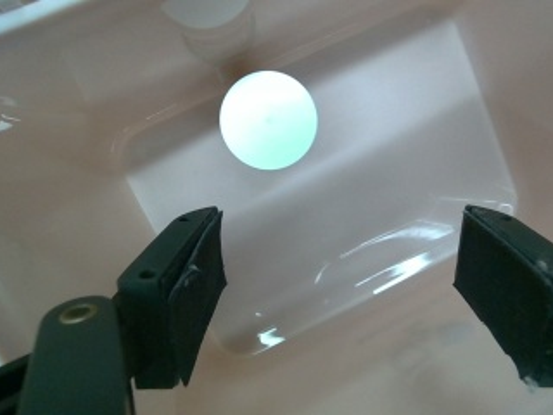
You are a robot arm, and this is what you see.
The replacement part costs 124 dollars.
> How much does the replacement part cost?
124 dollars
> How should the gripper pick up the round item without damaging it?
Close the jaws gently around its sides and lift it slowly.
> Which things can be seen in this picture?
A pale round object, a glossy light-coloured tray or container, and two dark gripper jaws.
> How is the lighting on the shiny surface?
Uneven, with bright reflections
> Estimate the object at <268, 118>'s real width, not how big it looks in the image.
4.0 centimeters
